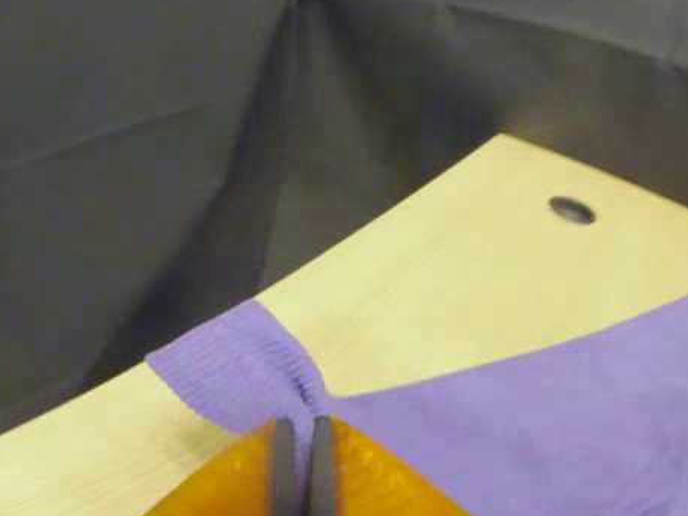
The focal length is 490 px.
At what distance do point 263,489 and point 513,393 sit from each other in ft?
0.69

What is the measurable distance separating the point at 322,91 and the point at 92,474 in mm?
836

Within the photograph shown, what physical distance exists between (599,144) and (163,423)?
2.073 ft

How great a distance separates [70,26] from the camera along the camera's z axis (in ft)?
1.58

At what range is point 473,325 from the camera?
12.84 inches

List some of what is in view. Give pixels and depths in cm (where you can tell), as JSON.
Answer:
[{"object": "sleeve", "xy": [242, 364]}, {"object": "worktop", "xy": [453, 257], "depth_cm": 39.4}]

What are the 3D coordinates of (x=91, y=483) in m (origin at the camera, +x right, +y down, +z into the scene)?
(-0.117, 0.129, 0.187)

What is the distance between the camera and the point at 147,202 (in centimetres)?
72.0

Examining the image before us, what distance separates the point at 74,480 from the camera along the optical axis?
186 millimetres

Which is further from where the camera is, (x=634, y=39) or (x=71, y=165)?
(x=71, y=165)

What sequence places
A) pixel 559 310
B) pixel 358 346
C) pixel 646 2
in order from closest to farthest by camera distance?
pixel 358 346
pixel 559 310
pixel 646 2

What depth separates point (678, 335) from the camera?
31.9 centimetres

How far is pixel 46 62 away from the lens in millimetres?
482

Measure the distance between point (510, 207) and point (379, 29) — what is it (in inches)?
18.25

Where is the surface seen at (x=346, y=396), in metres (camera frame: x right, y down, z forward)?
(0.002, 0.089, 0.264)

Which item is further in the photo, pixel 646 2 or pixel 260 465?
pixel 646 2

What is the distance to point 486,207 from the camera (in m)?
0.47

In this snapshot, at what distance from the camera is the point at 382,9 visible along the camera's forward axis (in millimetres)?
702
